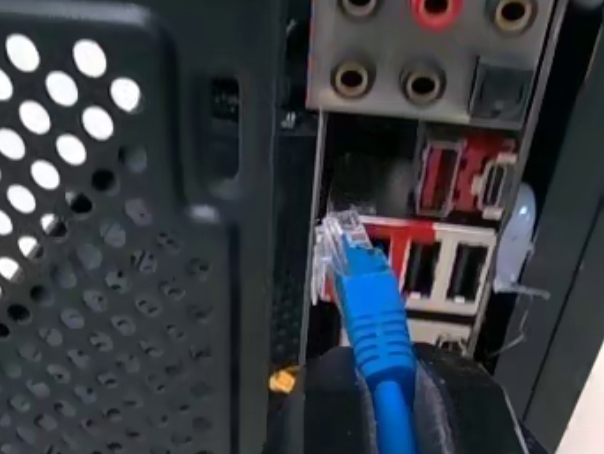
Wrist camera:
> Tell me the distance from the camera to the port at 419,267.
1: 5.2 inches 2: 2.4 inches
1
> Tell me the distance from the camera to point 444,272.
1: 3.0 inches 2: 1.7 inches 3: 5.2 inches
3
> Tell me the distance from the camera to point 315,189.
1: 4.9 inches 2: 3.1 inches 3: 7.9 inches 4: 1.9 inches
1
